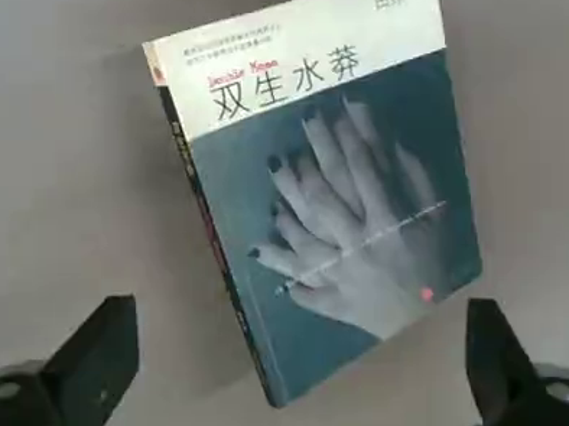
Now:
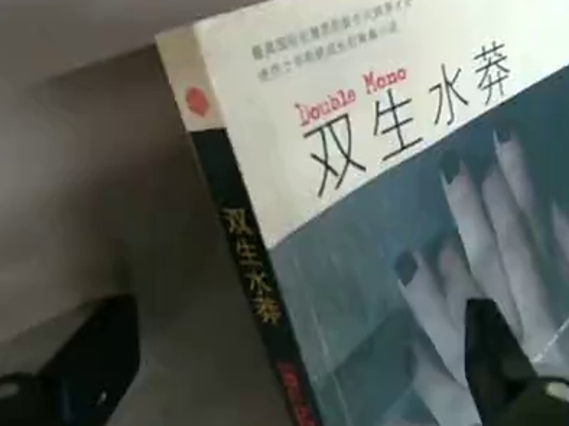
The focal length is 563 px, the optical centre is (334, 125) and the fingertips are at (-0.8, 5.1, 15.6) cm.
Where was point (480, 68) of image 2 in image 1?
[333, 60]
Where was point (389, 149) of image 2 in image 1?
[264, 101]
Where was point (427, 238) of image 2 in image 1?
[290, 150]
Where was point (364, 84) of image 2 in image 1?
[250, 67]
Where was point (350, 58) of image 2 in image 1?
[241, 54]
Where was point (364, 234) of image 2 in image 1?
[247, 142]
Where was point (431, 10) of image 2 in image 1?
[296, 29]
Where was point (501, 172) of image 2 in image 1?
[350, 120]
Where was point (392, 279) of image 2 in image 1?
[264, 168]
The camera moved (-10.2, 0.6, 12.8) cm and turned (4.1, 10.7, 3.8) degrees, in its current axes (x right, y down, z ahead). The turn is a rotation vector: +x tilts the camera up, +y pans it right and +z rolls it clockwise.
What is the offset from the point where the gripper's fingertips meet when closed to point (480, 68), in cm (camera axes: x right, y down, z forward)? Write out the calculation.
In image 1: (333, 60)
Lens distortion: small
Without the rotation = (333, 60) rotated by (-4.1, -10.7, -3.8) degrees = (224, 104)
Shift in x = 224 − 480 = -256 px
Pixels from centre = 224 − 334 = -110 px
Depth = (focal length × move right − pixels from centre × move ahead) ÷ shift = (563 × (-10.2) − (-110) × 12.8) ÷ (-256) = (-5742.6 − (-1408)) ÷ (-256) = -4334.6 ÷ (-256) = 16.9 cm
Right of the camera = (x − centre x) × depth ÷ focal length = (480 − 334) × 16.9 ÷ 563 = 4.4 cm
Down from the camera = (y − centre y) × depth ÷ focal length = (68 − 125) × 16.9 ÷ 563 = -1.7 cm
Offset = (right, down, depth) − fingertips = (4.4, -1.7, 16.9) − (-0.8, 5.1, 15.6) = (5.2, -6.8, 1.3) cm
Between the fingers? no
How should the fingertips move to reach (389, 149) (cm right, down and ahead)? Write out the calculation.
In image 1: (264, 101)
Lens distortion: small
Without the rotation = (264, 101) rotated by (-4.1, -10.7, -3.8) degrees = (153, 150)
Shift in x = 153 − 389 = -236 px
Pixels from centre = 153 − 334 = -181 px
Depth = (focal length × move right − pixels from centre × move ahead) ÷ shift = (563 × (-10.2) − (-181) × 12.8) ÷ (-236) = (-5742.6 − (-2316.8)) ÷ (-236) = -3425.8 ÷ (-236) = 14.5 cm
Right of the camera = (x − centre x) × depth ÷ focal length = (389 − 334) × 14.5 ÷ 563 = 1.4 cm
Down from the camera = (y − centre y) × depth ÷ focal length = (149 − 125) × 14.5 ÷ 563 = 0.6 cm
Offset = (right, down, depth) − fingertips = (1.4, 0.6, 14.5) − (-0.8, 5.1, 15.6) = (2.2, -4.5, -1.1) cm
Between the fingers? no
